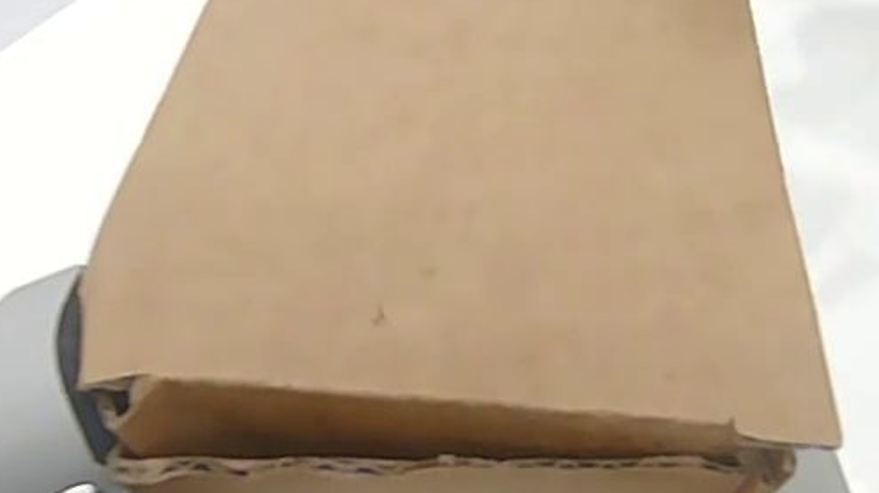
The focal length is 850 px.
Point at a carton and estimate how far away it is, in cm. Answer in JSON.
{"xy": [458, 253], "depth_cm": 9.7}
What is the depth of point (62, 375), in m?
0.096
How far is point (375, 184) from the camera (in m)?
0.106
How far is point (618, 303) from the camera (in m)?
0.092
